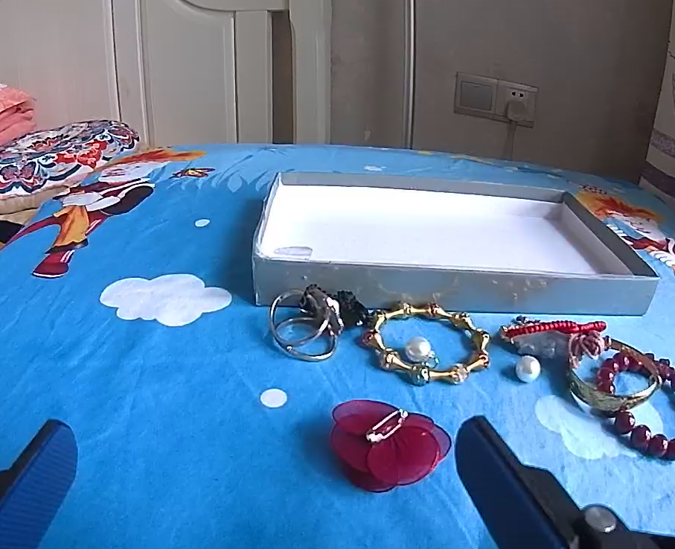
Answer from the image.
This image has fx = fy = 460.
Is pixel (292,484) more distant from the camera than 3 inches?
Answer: Yes.
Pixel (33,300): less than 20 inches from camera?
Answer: Yes.
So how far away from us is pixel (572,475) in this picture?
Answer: 7.0 inches.
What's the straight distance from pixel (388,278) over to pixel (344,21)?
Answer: 31.4 inches.
